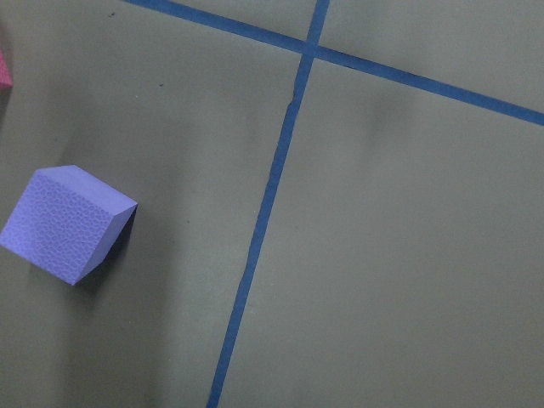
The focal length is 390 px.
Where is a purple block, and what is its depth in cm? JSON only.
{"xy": [68, 223], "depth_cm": 27.1}
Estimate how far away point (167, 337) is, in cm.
34.8
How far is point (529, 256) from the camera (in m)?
0.353
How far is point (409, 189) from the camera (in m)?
0.339
